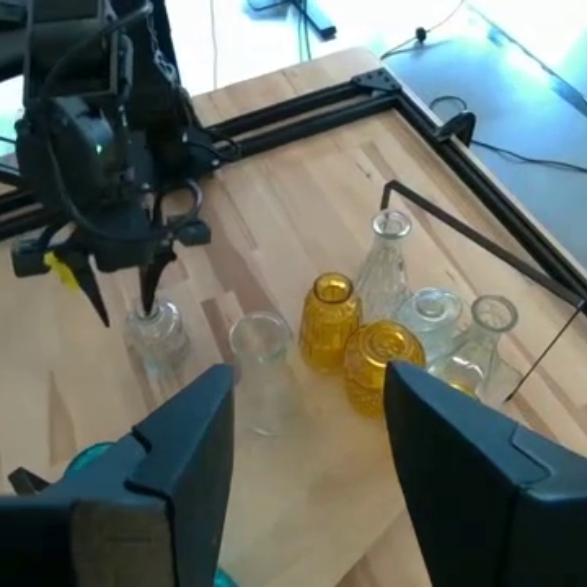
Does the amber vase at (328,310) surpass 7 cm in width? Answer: No
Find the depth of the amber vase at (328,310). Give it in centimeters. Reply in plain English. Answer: The depth of the amber vase at (328,310) is 47.9 cm.
